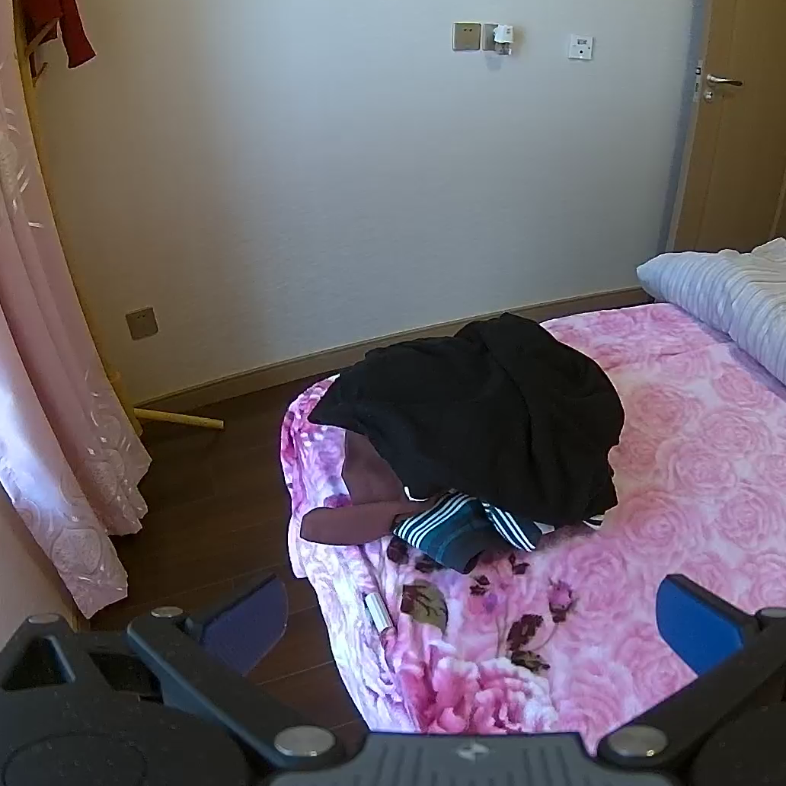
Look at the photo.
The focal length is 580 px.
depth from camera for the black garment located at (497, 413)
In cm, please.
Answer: Roughly 64.0 centimetres.
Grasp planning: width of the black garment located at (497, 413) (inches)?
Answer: Roughly 14.1 inches.
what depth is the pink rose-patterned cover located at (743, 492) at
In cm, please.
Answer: Close to 76.3 centimetres.
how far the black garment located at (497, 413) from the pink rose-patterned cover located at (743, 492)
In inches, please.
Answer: Best guess: 15.6 inches.
